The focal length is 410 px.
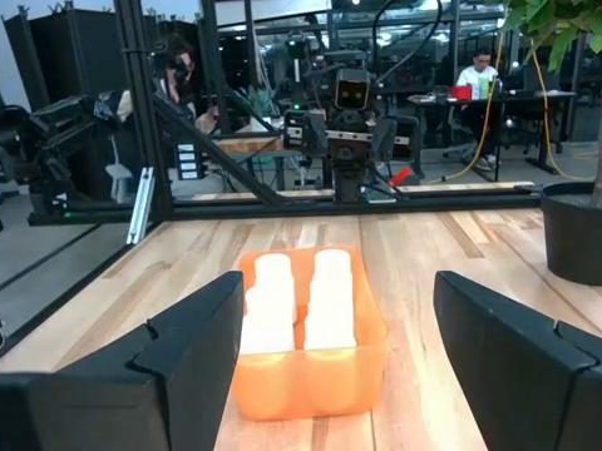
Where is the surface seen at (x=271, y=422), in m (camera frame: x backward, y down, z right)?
(-0.308, 0.150, -0.022)

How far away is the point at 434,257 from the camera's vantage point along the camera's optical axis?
1.859ft

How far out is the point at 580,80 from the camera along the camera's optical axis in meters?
3.65

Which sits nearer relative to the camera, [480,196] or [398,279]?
[398,279]

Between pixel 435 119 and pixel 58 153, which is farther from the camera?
pixel 435 119

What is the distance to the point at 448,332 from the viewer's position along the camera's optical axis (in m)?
0.10

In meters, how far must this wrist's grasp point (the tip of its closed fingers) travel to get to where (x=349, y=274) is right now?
0.28

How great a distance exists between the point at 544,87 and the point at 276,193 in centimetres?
364.0

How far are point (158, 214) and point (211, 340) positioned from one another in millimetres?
769

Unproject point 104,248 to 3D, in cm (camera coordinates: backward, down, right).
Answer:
(-76.5, 4.3, -36.6)

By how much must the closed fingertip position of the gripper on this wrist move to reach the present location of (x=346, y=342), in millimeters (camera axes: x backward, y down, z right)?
(-189, 67, 21)

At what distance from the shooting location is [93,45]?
11.264ft

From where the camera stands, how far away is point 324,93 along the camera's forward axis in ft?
1.91

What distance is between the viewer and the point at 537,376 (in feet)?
0.22

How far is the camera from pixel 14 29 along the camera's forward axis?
351.1 centimetres

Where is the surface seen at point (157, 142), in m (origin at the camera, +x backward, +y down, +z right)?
(-0.748, -0.152, -0.261)

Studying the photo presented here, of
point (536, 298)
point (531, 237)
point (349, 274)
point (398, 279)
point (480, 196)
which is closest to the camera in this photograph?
point (349, 274)

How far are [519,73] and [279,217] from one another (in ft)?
12.22

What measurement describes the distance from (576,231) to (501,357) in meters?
0.46

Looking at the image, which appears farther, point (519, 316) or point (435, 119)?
point (435, 119)

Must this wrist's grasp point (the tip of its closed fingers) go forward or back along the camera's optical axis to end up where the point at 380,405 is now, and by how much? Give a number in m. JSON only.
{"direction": "forward", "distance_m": 0.208}

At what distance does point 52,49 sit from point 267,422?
162.33 inches

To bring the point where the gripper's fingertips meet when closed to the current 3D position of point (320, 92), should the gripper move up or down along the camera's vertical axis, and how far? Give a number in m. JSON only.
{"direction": "up", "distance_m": 0.211}

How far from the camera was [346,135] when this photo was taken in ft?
1.88

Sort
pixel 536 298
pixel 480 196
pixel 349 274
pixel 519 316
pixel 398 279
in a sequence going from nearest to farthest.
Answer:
pixel 519 316
pixel 349 274
pixel 536 298
pixel 398 279
pixel 480 196

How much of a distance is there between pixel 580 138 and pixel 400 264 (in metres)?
4.57

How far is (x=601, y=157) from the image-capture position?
0.46 metres
